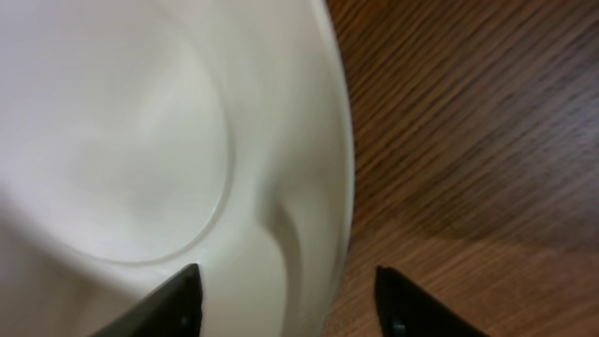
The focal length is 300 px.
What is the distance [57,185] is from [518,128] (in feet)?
0.60

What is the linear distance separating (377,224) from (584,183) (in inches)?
2.79

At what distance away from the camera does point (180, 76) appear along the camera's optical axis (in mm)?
121

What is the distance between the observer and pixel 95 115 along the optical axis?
133 mm

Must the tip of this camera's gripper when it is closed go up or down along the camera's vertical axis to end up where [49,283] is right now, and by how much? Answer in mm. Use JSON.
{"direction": "down", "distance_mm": 20}

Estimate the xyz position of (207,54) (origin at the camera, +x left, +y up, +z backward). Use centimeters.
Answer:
(3.5, 4.4, -11.7)

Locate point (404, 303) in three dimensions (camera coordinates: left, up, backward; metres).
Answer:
(-0.026, -0.033, -0.072)

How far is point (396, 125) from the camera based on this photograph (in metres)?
0.11

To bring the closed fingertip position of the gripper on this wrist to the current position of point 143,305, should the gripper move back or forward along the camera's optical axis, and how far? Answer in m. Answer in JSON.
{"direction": "back", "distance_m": 0.029}

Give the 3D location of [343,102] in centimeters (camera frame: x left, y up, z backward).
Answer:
(-1.7, 2.3, -11.0)

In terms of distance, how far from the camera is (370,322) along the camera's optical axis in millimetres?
132

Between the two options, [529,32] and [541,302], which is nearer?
[529,32]

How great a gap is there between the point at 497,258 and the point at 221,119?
12.1 cm

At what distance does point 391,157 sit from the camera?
11.1cm

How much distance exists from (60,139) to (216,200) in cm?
7.1

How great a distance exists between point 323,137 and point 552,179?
8.1 cm

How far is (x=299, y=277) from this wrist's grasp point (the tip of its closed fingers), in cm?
4.5

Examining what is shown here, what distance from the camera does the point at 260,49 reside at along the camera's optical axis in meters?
0.11

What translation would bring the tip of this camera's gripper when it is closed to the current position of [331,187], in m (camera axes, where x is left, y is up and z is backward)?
(-0.014, 0.027, -0.027)

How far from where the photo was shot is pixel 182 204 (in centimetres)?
12.5

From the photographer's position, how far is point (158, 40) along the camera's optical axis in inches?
4.67

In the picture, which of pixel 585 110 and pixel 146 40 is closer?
pixel 585 110

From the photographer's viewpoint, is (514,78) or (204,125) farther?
(204,125)

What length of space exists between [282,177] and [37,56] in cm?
11.6

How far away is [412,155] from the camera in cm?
11.0
